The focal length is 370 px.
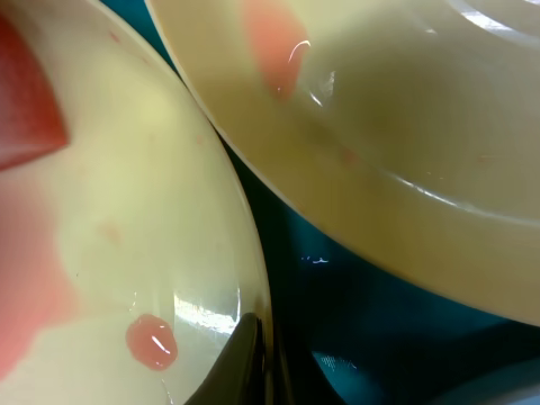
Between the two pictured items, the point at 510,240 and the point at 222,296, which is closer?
the point at 510,240

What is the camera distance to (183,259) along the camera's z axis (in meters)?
0.102

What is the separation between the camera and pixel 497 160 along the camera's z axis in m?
0.078

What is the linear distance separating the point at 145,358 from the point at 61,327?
32 mm

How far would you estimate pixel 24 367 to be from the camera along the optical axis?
0.122 metres

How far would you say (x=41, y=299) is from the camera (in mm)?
118

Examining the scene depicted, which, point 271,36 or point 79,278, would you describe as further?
point 79,278

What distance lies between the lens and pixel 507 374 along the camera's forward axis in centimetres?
8.7

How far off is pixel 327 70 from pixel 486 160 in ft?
0.131

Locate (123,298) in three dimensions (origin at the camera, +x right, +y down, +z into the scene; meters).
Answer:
(-0.044, 0.029, 0.109)

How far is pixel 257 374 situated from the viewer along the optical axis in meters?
0.074

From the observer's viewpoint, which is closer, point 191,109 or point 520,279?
point 520,279

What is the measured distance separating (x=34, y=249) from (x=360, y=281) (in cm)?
10.2

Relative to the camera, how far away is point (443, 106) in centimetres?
7.9

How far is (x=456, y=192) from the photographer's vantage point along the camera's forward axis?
0.081 metres

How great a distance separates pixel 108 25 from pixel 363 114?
0.230 feet

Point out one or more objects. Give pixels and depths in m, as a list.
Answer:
- back plate (449, 146): 0.080 m

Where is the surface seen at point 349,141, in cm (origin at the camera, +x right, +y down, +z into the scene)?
(1.8, -1.4, 8.4)
